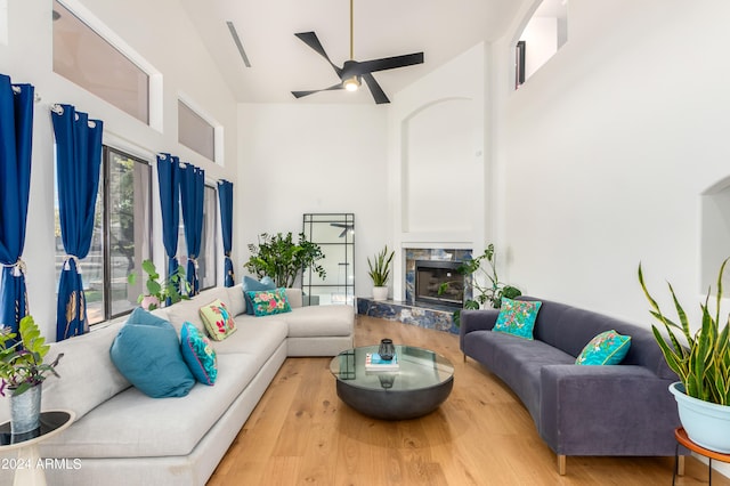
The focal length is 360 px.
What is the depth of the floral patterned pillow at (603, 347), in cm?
242.2
